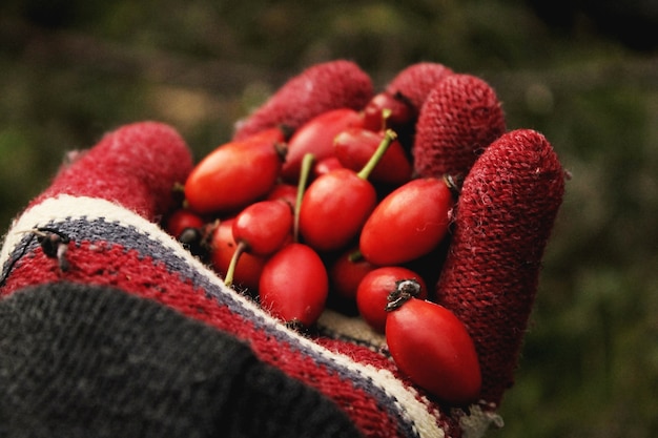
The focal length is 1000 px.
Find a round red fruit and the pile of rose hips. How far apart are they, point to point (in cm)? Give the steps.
Round red fruit: at (235, 173), depth ~ 20.6 cm
Pile of rose hips: at (336, 233), depth ~ 19.9 cm
Gap across the image ~ 2.4 cm
Depth gap = 20.6 - 19.9 = 0.7 cm
Straight-line distance = sqrt(gap across the image**2 + depth gap**2) = sqrt(2.4**2 + 0.7**2) = 2.5 cm
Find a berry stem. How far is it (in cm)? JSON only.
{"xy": [301, 192], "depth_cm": 20.9}
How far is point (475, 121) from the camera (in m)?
0.20
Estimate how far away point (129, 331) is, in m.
0.16
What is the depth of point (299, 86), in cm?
24.0
